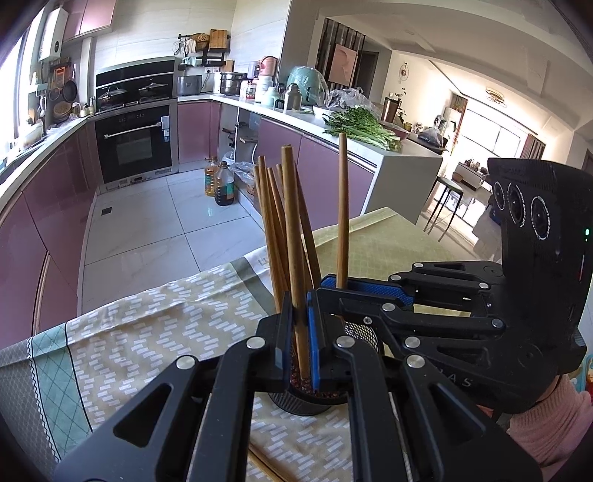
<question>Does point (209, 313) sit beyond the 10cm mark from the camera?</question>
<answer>Yes.</answer>
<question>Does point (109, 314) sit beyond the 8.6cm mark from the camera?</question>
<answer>Yes.</answer>
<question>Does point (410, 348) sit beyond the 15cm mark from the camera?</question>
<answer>No.</answer>
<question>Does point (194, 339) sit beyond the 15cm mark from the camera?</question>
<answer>Yes.</answer>
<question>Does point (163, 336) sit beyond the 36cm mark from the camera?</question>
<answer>No.</answer>
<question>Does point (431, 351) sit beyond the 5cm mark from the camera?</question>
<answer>Yes.</answer>
